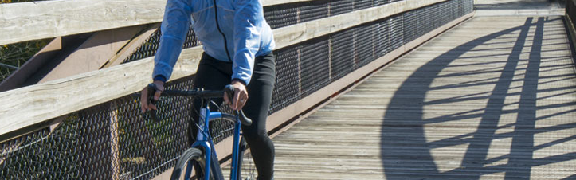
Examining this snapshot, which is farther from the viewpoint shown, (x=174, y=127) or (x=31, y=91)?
(x=174, y=127)

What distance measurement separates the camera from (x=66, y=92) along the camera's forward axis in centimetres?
448

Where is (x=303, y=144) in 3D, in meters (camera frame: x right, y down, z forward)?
(0.11, 0.40, 7.70)

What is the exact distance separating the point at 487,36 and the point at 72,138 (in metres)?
14.2

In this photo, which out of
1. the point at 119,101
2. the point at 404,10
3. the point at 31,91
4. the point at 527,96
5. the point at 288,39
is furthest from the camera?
the point at 404,10

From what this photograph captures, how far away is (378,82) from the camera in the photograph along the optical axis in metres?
11.4

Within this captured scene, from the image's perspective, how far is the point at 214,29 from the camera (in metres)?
4.45

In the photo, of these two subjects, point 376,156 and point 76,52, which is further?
point 376,156

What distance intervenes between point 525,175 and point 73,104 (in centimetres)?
308

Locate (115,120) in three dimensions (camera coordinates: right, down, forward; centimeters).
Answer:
(-85, 15, 517)

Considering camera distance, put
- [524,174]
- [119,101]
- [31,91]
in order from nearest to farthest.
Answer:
[31,91] < [119,101] < [524,174]

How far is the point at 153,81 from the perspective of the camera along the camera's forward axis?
4054mm

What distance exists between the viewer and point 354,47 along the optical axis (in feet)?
35.9

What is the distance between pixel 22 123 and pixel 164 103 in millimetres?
1701

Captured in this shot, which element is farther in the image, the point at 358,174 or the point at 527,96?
the point at 527,96

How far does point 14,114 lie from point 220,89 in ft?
2.74

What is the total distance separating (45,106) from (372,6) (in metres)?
7.77

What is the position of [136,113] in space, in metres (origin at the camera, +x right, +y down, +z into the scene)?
(-0.80, 0.12, 5.53)

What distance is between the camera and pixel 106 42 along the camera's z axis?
5.03 metres

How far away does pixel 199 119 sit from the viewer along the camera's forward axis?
14.0ft

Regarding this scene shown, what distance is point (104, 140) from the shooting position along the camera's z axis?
5.05m

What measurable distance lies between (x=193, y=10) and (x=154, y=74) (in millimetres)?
402

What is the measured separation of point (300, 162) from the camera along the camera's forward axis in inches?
275
